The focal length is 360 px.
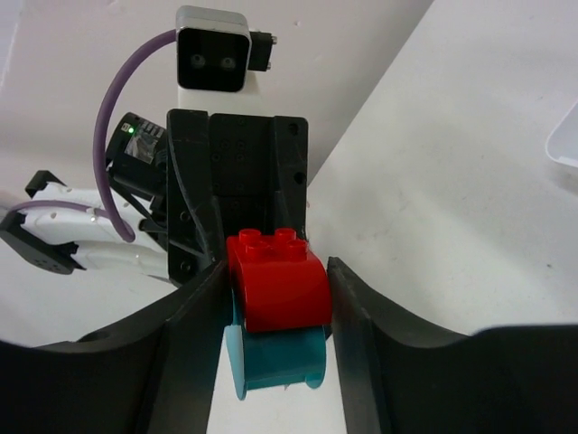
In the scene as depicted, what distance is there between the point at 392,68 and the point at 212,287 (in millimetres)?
594

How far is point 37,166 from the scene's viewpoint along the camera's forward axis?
70.8cm

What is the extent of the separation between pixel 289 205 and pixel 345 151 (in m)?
0.455

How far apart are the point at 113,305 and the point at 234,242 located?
86.9cm

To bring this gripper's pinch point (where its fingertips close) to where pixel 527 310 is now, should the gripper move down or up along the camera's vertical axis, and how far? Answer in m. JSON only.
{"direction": "down", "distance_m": 0.046}

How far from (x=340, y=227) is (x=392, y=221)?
0.117m

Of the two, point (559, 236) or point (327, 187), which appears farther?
point (327, 187)

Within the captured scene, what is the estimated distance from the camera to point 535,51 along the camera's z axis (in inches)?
13.63

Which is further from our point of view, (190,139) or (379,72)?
(379,72)

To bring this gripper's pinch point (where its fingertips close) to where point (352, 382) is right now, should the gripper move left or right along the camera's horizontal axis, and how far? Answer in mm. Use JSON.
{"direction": "right", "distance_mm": 21}

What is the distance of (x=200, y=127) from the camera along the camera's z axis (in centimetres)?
20.7

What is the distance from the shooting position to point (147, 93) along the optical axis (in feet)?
2.138

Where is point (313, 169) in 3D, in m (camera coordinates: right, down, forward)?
(0.051, -0.110, 0.788)

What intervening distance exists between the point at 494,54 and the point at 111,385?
475 mm

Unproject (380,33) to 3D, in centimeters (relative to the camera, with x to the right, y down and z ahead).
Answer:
(16.5, -34.2, 65.1)

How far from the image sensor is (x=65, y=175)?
72.6 centimetres

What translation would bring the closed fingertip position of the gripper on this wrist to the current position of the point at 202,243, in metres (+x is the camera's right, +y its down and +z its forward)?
(-0.042, -0.006, 0.041)

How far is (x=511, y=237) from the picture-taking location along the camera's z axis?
0.288 m

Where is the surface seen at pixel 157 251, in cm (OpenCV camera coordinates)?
(-16.6, 4.0, 44.5)

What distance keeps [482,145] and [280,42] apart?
431mm

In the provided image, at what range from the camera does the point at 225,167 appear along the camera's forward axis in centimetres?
22.5

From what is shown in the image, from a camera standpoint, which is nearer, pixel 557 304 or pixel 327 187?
pixel 557 304

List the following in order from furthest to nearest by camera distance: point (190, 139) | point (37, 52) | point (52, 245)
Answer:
1. point (37, 52)
2. point (52, 245)
3. point (190, 139)

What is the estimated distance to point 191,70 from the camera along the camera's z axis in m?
0.222

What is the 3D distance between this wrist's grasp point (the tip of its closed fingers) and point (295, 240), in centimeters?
1.3

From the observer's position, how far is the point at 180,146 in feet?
0.656

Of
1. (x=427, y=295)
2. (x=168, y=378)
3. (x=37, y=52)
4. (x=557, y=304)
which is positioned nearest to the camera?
(x=168, y=378)
